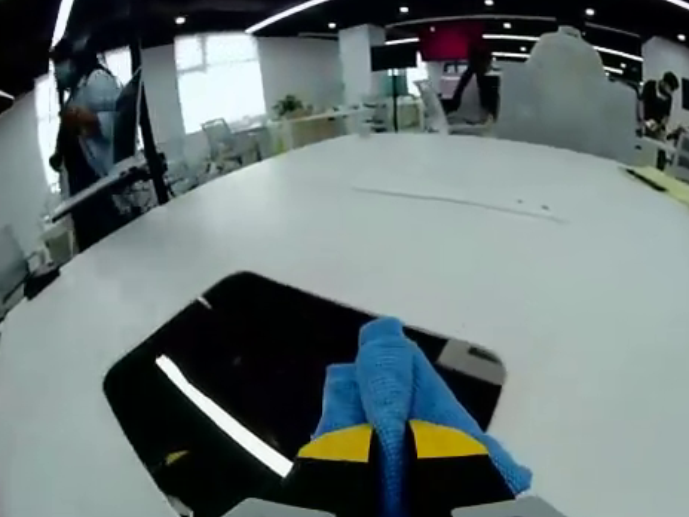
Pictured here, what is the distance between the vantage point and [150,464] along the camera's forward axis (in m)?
0.111

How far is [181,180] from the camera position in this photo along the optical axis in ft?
12.957

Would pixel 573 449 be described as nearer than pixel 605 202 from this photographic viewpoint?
Yes

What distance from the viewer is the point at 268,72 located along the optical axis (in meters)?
4.983

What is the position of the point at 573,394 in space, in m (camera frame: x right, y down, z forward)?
(0.115, 0.067, 0.116)

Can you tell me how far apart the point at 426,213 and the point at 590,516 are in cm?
31.7

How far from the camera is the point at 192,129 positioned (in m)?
4.310

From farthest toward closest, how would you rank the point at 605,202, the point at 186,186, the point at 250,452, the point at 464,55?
the point at 186,186 → the point at 464,55 → the point at 605,202 → the point at 250,452

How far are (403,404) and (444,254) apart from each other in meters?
0.172

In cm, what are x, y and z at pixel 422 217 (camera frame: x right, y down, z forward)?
(8.4, -4.5, 33.1)

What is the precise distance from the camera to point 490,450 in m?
0.087

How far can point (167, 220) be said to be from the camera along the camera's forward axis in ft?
1.645

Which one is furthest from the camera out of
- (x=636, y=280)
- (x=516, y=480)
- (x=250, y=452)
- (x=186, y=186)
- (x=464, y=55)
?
(x=186, y=186)

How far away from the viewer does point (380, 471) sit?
0.081 metres

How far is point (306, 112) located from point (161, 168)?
3.558 m

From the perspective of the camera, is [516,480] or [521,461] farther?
[521,461]

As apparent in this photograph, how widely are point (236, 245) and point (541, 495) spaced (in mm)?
340

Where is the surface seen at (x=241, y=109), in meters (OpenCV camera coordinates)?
(-1.828, -2.600, 4.822)

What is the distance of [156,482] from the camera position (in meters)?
0.102

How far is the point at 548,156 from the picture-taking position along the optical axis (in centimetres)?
60.3

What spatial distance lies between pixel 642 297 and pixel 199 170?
5.151m

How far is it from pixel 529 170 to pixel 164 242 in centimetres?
61.1

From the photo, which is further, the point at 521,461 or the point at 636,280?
the point at 636,280
